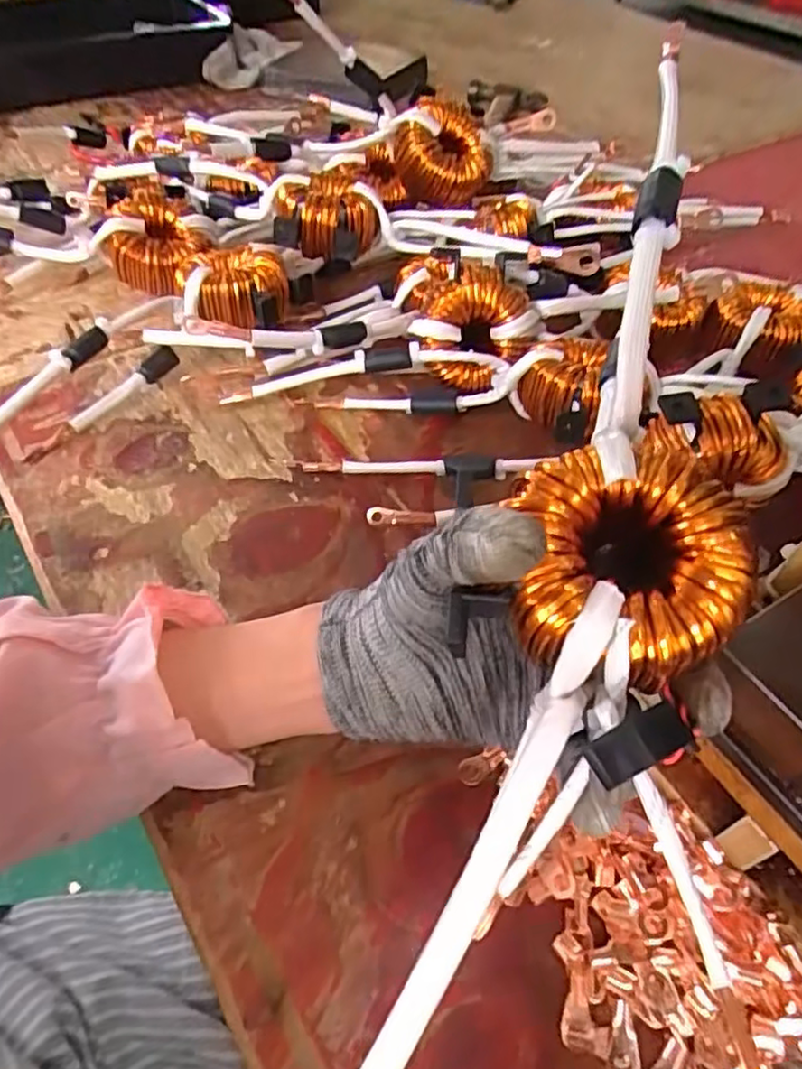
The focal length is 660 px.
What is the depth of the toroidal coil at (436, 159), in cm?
52.8
